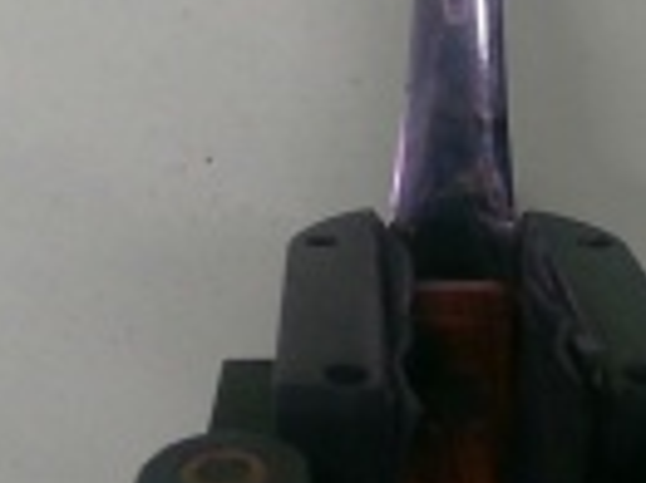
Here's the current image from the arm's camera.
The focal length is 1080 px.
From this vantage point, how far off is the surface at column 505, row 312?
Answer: 0.089 m
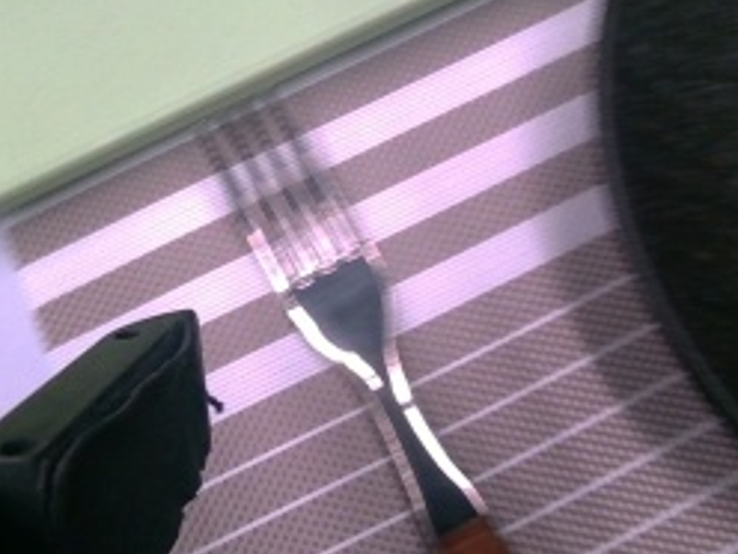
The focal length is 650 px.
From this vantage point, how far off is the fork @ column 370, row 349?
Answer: 0.153 m
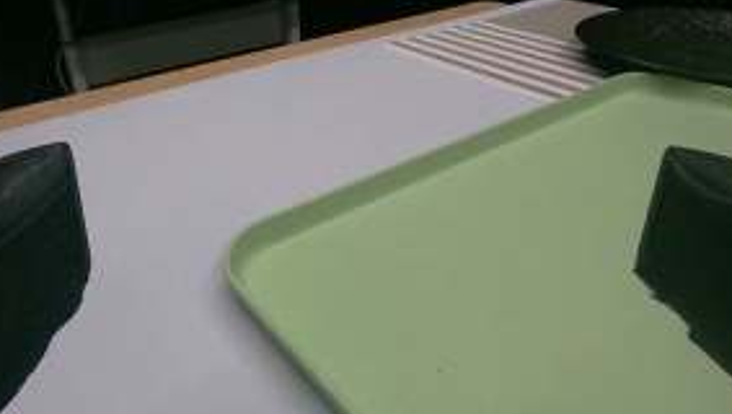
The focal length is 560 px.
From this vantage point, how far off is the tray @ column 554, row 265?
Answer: 0.268 m
